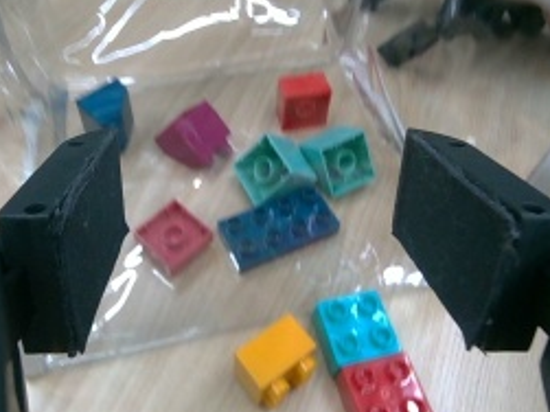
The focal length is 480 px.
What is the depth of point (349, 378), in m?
0.210
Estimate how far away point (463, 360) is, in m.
0.234
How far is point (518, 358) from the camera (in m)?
0.235
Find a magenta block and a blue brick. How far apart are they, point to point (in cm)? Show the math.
Magenta block: pixel (191, 141), depth: about 29.2 cm
Blue brick: pixel (292, 220), depth: about 26.9 cm
Offset in the image plane: about 7.5 cm
Depth offset = 29.2 - 26.9 = 2.3 cm
Straight-line distance = sqrt(offset in the image plane^2 + depth offset^2) = sqrt(7.5^2 + 2.3^2) = 7.8 cm
